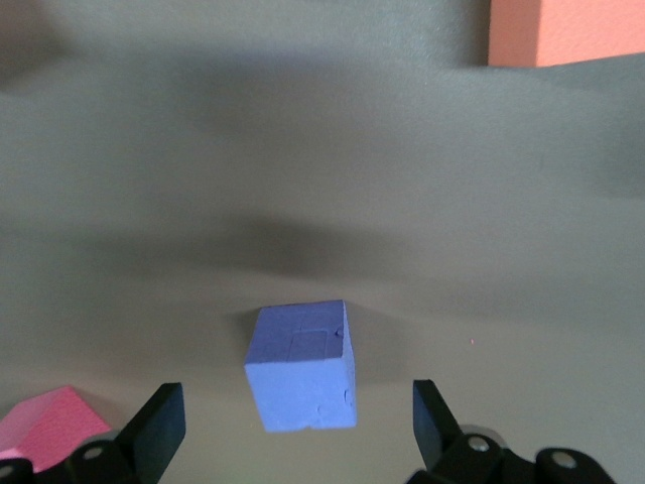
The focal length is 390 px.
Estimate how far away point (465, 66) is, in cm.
20.4
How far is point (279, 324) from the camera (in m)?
0.258
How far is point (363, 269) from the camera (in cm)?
26.0
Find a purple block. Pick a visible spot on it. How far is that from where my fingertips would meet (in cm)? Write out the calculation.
Where the fingertips would meet: pixel (299, 385), depth ≈ 16.4 cm
Purple block: pixel (300, 364), depth ≈ 22.3 cm
Ahead = object depth − fingertip depth = 22.3 − 16.4 = 5.9 cm
Right of the fingertips ≈ -0.3 cm
Down from the fingertips ≈ 0.9 cm
Total distance = √(ahead² + right² + down²) = √(5.9² + (-0.3)² + 0.9²) = 6.0 cm
